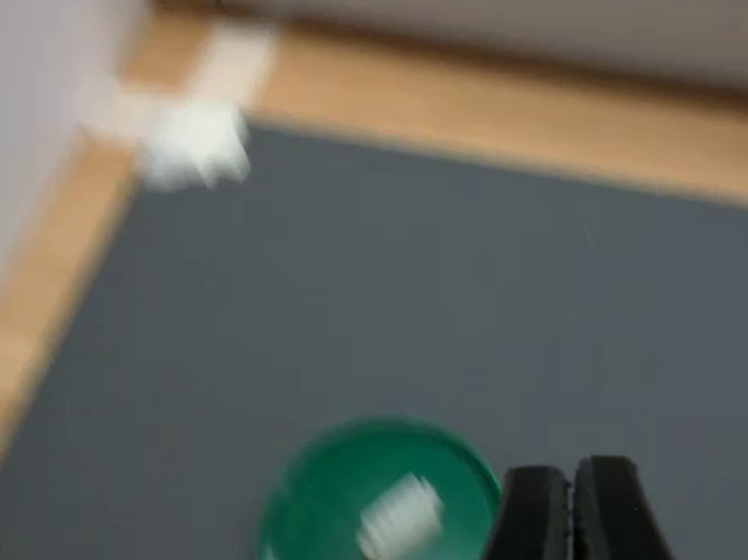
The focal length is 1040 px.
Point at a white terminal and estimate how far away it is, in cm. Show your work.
Location: (398, 517)
Edges: (363, 552), (437, 493)
Span in pixels = √((437 − 363)² + (552 − 493)²) = 95 px
Physical span ≈ 3.3 cm
Depth = focal length × physical span / span in pixels = 1040 × 3.3 / 95 = 36.1 cm
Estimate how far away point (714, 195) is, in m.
0.472
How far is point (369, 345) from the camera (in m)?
0.419
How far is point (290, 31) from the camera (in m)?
0.525
